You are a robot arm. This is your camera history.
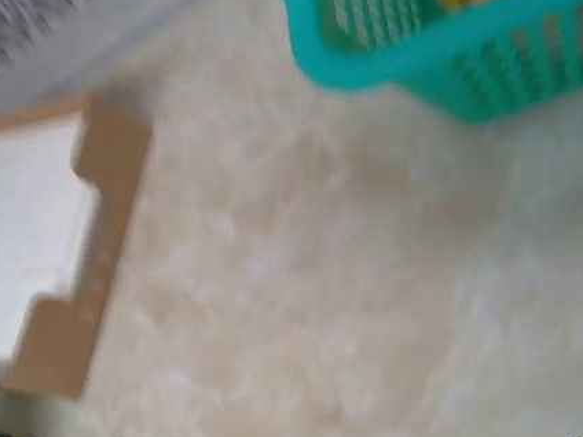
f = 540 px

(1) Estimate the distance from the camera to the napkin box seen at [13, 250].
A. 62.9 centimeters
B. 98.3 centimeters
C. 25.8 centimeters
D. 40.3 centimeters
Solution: D. 40.3 centimeters
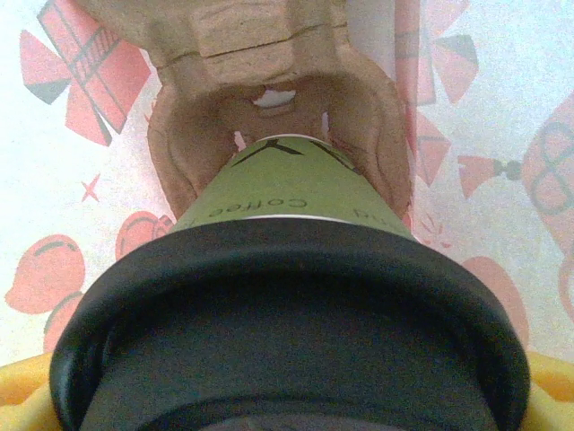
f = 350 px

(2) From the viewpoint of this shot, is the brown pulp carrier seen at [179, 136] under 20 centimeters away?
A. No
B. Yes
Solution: B. Yes
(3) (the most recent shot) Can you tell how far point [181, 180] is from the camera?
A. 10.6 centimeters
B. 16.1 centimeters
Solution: B. 16.1 centimeters
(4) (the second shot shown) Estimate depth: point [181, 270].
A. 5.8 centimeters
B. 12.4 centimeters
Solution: A. 5.8 centimeters
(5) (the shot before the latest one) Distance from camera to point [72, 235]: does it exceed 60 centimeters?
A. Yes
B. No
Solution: B. No
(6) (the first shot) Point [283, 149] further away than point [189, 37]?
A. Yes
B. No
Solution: B. No
